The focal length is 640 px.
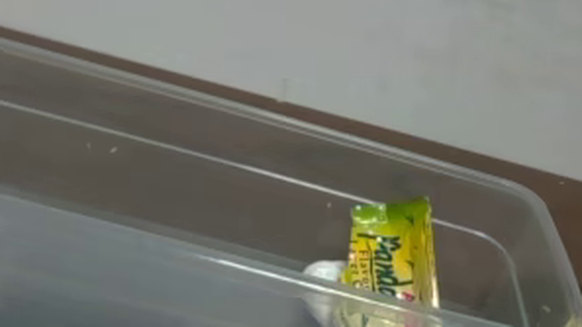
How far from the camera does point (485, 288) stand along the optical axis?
0.337 m

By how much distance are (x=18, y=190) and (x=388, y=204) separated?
0.209 meters

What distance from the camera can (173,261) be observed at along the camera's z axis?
0.229 m

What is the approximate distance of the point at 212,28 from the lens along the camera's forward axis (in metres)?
0.596

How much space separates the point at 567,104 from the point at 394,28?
0.175 meters

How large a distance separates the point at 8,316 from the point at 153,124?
12.4 cm

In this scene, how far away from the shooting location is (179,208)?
36.8 cm

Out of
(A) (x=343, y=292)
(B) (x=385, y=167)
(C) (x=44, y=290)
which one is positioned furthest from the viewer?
(B) (x=385, y=167)

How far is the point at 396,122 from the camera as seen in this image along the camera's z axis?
23.93 inches

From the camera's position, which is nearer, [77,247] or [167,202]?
[77,247]

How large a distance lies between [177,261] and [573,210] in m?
0.430

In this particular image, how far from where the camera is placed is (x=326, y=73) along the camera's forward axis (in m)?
0.599

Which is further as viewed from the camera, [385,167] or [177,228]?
[177,228]

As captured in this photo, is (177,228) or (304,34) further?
(304,34)

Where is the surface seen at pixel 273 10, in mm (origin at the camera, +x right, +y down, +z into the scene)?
(-14, -135, 581)

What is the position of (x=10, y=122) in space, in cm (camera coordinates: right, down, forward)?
(-14.8, -2.1, 35.6)

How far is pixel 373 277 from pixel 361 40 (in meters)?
0.309

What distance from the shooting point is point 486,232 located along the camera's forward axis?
334 mm

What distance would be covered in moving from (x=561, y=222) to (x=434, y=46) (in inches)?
7.54

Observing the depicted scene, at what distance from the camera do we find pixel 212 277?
231 millimetres

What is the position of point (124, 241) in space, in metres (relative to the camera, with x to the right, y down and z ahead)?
(-0.058, 0.028, 0.228)

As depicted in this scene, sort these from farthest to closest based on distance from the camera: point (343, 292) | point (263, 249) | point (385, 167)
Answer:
point (263, 249) > point (385, 167) > point (343, 292)

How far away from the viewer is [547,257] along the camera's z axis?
27.9cm
